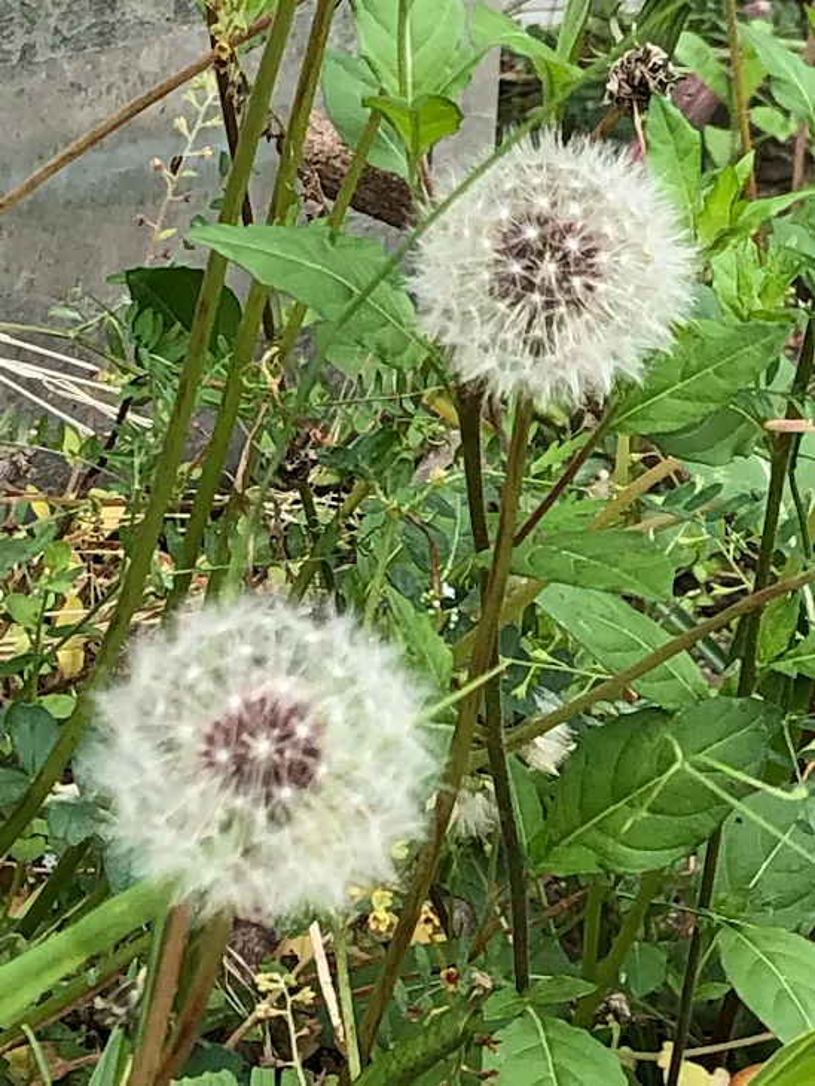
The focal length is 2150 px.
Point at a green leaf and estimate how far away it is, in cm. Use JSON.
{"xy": [652, 786], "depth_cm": 32.6}
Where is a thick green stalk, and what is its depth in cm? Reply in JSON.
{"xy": [458, 735], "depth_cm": 30.2}
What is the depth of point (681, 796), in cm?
32.7
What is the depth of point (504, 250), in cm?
28.4
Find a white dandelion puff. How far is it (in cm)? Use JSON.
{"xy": [263, 760], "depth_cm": 26.1}
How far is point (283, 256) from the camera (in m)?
0.28
